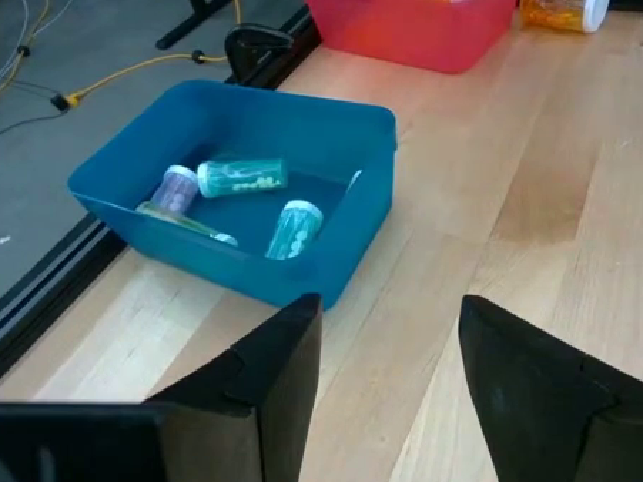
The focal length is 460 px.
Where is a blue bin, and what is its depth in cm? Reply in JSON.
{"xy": [211, 120], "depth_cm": 36.5}
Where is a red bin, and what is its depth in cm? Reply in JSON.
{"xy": [434, 34], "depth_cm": 39.8}
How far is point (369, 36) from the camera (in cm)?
44.1
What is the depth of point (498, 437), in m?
0.085
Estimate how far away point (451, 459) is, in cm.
21.3
